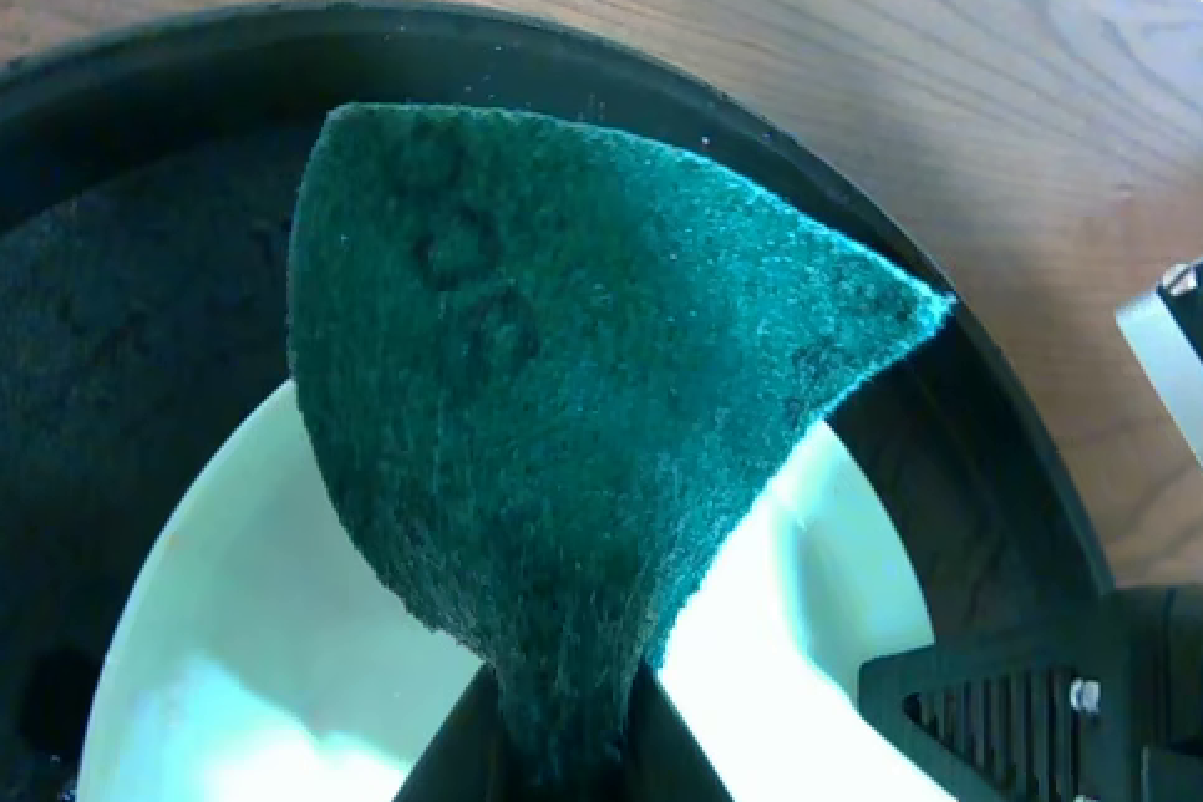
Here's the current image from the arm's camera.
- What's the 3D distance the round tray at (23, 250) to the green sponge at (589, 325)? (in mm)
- That's roughly 119mm.
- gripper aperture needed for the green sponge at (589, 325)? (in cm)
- The green sponge at (589, 325): about 5.8cm.
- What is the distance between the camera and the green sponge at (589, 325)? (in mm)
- Somewhere near 78mm.
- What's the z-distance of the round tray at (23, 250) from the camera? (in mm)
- Roughly 142mm.
